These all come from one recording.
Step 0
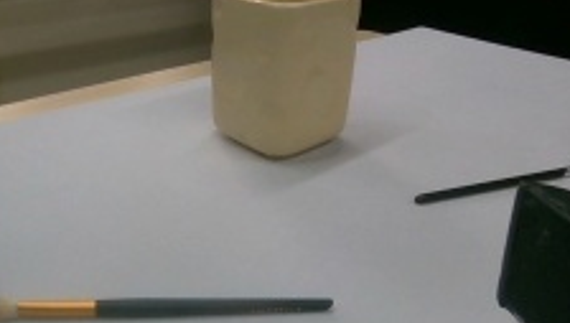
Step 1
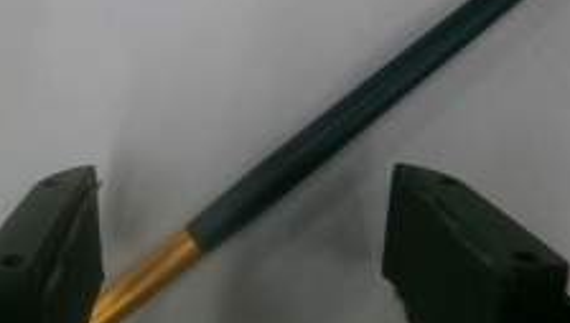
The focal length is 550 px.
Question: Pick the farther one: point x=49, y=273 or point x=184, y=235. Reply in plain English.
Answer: Between point x=49, y=273 and point x=184, y=235, the object deeper in the scene is point x=184, y=235.

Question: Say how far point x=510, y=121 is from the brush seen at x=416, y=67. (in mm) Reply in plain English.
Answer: The straight-line distance between point x=510, y=121 and the brush seen at x=416, y=67 is 23 millimeters.

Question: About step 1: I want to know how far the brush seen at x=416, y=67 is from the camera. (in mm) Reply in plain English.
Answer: Measured from the camera, the brush seen at x=416, y=67 is 113 millimeters away.

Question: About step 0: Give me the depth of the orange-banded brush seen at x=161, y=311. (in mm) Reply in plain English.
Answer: The orange-banded brush seen at x=161, y=311 appears at a camera distance of 249 millimeters.

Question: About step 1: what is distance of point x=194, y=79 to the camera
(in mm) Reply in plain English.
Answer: The distance between the lens and point x=194, y=79 is 115 millimeters.

